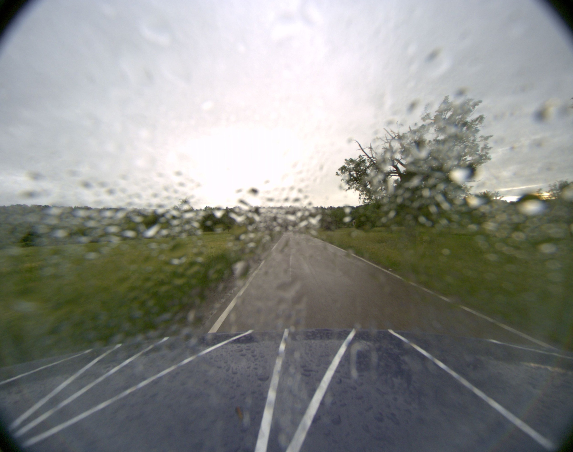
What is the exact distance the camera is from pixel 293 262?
8.57m

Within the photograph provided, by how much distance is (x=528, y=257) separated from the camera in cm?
815

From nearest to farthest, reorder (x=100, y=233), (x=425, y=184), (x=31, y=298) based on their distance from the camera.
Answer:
1. (x=31, y=298)
2. (x=425, y=184)
3. (x=100, y=233)

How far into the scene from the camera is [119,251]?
13.7 m

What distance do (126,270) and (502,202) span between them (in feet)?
288

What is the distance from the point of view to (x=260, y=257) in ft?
36.7

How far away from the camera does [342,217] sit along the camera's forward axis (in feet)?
187

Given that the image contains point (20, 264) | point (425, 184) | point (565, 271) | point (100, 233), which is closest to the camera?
point (565, 271)

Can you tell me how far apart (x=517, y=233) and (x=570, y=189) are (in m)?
11.1

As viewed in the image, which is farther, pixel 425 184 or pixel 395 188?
pixel 395 188

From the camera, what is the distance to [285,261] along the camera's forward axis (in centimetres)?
915

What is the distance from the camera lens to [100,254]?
1173 centimetres

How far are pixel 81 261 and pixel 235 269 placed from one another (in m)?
7.56

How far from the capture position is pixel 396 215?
1404 cm

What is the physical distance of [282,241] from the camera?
2234cm

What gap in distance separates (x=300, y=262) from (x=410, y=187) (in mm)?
10094

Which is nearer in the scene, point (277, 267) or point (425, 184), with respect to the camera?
point (277, 267)

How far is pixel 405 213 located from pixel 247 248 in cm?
1082

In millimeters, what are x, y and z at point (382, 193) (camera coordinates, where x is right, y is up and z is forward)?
(7745, 2854, 16357)

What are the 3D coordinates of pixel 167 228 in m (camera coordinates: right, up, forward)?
(-32.75, -0.09, 54.87)

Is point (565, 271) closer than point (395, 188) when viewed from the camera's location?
Yes

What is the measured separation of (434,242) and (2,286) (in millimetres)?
17032

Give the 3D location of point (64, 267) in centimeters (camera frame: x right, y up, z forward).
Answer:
(-932, -165, 840)
